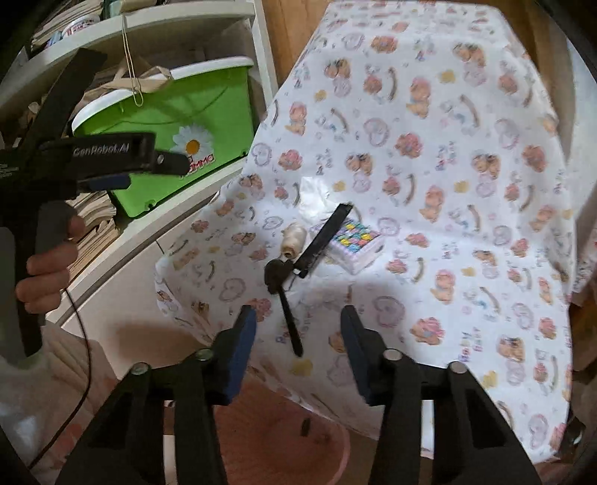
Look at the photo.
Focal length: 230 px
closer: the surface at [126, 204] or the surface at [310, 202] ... The surface at [310, 202]
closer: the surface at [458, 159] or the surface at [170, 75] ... The surface at [458, 159]
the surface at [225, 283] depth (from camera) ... 262 millimeters
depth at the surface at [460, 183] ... 216 millimeters
